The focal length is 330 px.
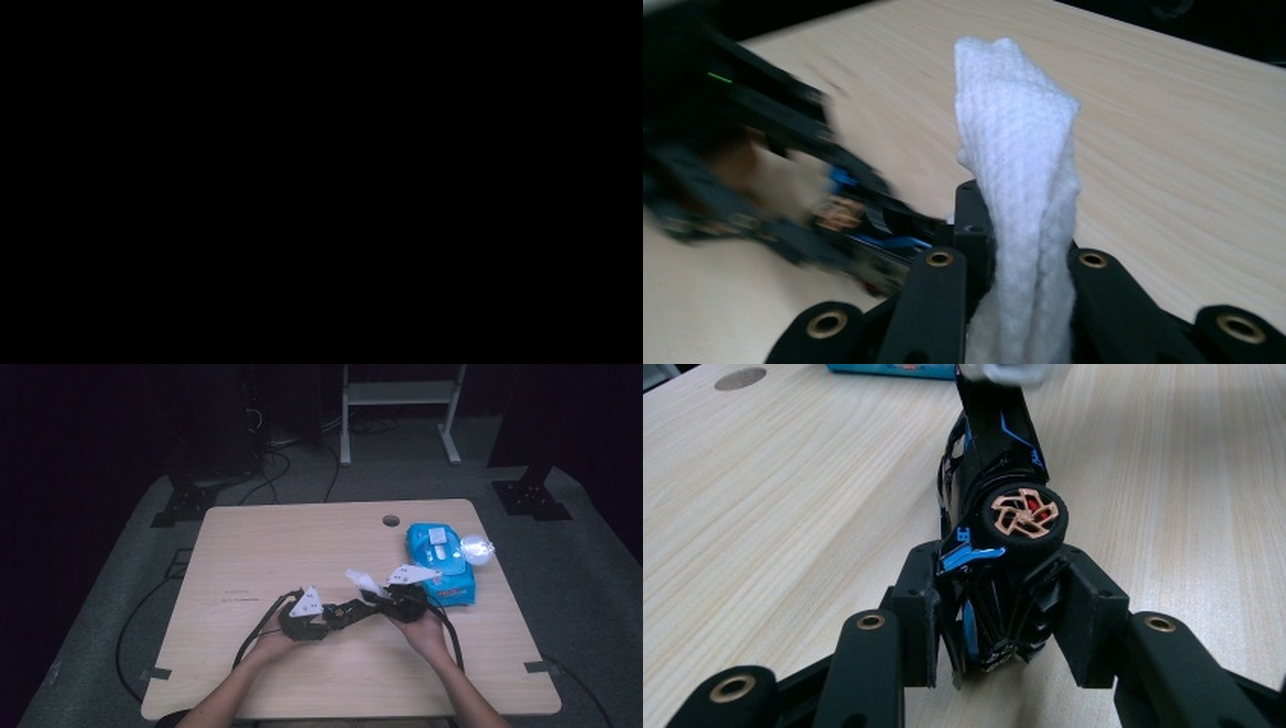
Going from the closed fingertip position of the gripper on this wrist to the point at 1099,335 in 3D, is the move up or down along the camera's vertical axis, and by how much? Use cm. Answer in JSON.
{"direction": "down", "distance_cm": 1.8}

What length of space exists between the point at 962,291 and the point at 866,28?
43.9 centimetres

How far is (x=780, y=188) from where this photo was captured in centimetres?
23.3

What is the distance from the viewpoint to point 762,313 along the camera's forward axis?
0.173m

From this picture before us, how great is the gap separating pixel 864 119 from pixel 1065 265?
24.9cm

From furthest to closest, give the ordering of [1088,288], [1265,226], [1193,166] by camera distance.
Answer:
[1193,166]
[1265,226]
[1088,288]

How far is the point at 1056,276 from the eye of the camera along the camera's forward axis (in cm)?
7.1

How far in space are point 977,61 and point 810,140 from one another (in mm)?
100

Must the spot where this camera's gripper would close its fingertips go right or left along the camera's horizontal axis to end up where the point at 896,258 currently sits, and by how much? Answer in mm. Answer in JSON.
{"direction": "left", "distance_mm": 37}

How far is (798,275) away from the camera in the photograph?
0.614 ft

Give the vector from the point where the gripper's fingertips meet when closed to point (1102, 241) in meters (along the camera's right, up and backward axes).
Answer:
(0.071, -0.026, -0.077)

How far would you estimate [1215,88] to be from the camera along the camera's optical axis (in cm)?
28.6

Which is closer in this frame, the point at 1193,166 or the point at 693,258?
the point at 693,258

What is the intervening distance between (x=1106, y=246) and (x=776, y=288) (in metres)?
0.188

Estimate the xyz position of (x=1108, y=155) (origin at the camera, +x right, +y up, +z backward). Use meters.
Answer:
(0.104, 0.020, -0.237)

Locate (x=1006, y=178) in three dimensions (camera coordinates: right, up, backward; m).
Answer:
(0.011, 0.001, -0.082)

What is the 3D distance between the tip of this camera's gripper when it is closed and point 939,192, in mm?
113

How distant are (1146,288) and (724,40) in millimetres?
239

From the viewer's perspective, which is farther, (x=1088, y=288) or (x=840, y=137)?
(x=840, y=137)

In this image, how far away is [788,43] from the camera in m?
0.401

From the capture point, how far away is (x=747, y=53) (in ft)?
0.510

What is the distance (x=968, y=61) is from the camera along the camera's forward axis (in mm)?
104

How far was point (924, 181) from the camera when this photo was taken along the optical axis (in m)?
0.231

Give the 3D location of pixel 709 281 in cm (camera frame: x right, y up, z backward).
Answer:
(-14.6, -5.7, -18.7)

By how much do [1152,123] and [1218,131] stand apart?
4.6 centimetres

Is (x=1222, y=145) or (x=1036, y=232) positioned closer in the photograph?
(x=1036, y=232)

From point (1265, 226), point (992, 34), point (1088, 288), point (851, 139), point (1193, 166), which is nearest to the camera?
point (1088, 288)
